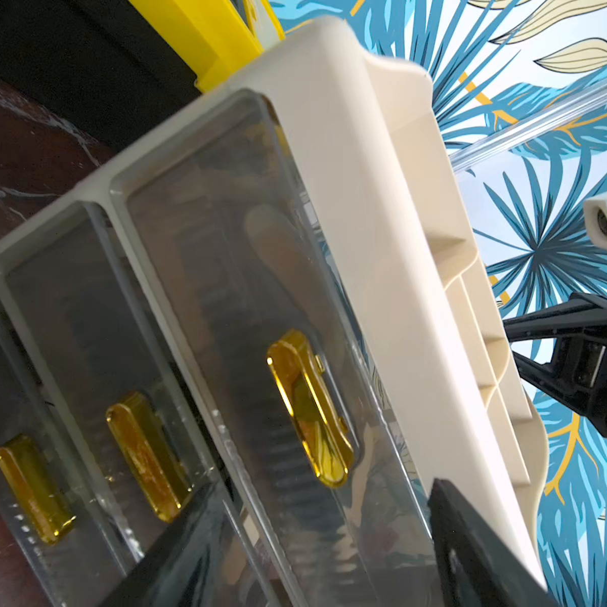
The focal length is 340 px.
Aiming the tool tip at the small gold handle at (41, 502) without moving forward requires 128 mm to the left and 57 mm down.
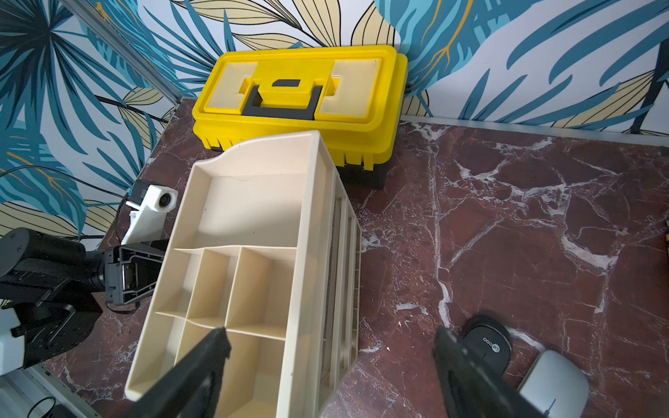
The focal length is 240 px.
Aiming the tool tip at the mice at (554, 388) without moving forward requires 285 mm to the right and 239 mm down.
